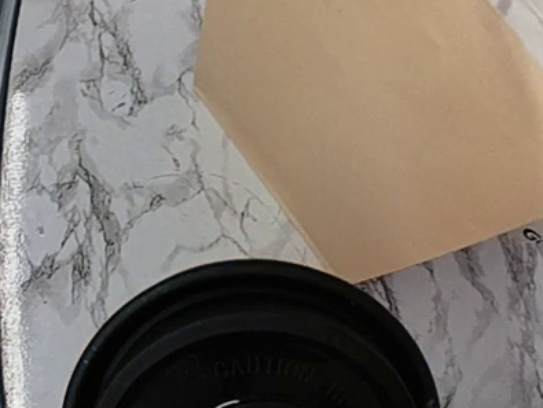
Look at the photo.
What's the z-distance of the spot at pixel (503,359) from the camera (centimeters)? Leave out the unit.
=> 40
In this picture, how far from the camera is the spot at pixel (352,253) (centimeters)? Leave out the unit.
=> 33
What's the distance from my viewpoint to the spot at pixel (253,3) (centimeters)? Leave out the unit.
=> 25
